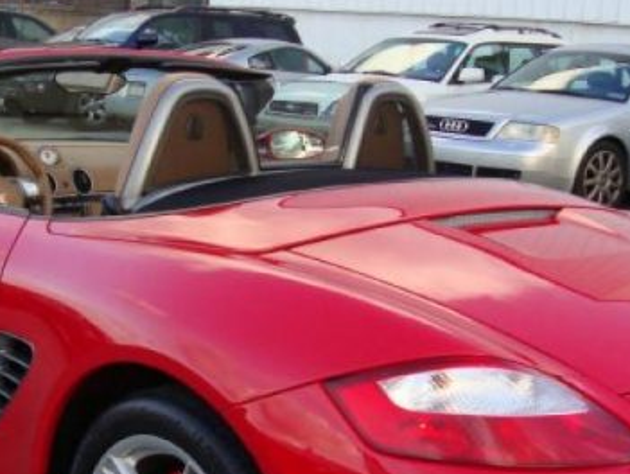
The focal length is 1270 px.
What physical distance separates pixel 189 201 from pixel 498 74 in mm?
11194

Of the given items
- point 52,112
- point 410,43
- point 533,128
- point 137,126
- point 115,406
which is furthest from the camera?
point 410,43

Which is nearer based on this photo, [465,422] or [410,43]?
[465,422]

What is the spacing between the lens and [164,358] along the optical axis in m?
2.50

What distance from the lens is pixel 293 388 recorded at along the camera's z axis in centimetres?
229

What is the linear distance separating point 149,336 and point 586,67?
31.5 feet

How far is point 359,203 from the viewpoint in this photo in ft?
10.4

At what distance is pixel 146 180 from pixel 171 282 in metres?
0.63

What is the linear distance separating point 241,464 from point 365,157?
64.9 inches

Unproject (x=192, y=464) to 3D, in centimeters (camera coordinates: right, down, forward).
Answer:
(-24, 44, 244)

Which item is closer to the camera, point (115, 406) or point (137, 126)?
point (115, 406)

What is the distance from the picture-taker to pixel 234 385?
2358 mm

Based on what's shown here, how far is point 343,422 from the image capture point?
87.6 inches

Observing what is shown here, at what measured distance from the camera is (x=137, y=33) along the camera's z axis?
58.8ft

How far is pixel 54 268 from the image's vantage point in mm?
2872

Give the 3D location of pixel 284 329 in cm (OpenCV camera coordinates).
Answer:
(-6, 17, 240)

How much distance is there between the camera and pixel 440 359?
2.28 meters

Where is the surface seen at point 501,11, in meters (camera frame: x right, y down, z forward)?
(3.34, -4.01, 23.41)

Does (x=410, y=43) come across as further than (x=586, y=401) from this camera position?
Yes

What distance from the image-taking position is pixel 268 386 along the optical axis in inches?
91.2

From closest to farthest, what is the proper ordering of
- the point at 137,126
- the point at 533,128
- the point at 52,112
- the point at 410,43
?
the point at 137,126 < the point at 52,112 < the point at 533,128 < the point at 410,43

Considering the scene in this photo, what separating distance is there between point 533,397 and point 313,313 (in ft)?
1.46

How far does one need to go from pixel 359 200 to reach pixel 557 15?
66.1 feet
